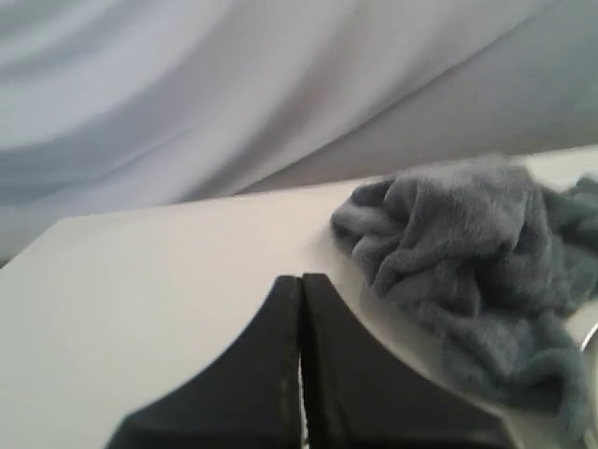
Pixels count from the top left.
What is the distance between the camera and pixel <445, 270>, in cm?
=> 37.1 cm
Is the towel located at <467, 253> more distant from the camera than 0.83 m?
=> no
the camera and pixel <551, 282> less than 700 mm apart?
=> yes
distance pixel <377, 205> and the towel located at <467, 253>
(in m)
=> 0.193 m
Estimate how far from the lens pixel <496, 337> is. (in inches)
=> 13.7 in
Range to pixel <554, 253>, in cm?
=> 40.1 cm
